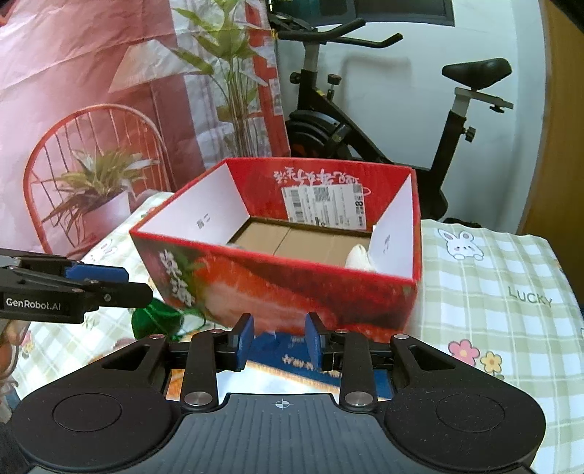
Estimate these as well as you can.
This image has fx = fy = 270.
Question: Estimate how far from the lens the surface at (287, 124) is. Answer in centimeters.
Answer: 107.6 cm.

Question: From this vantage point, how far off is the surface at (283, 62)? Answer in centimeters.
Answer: 101.1 cm.

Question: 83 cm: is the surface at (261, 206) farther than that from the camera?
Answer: No.

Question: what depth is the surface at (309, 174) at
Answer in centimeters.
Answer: 39.7 cm.

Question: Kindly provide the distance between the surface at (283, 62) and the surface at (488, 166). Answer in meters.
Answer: 1.012 m.

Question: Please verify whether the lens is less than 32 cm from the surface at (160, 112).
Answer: No.

